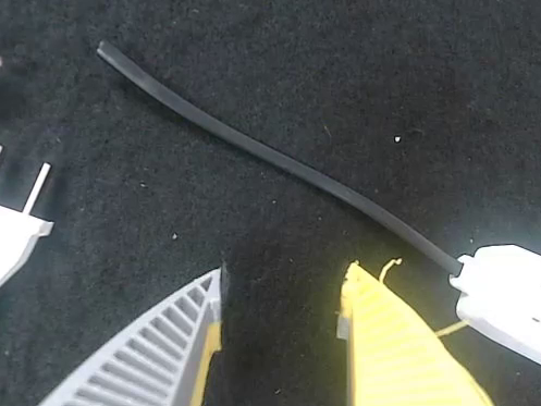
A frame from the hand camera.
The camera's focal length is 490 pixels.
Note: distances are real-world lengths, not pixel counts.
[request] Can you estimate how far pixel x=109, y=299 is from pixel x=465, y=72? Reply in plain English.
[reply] About 15.1 cm apart.
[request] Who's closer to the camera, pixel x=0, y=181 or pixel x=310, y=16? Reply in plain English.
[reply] That would be pixel x=0, y=181.
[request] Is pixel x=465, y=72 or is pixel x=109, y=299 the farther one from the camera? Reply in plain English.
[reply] That's pixel x=465, y=72.
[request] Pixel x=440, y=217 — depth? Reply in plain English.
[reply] Roughly 17.7 cm from the viewpoint.
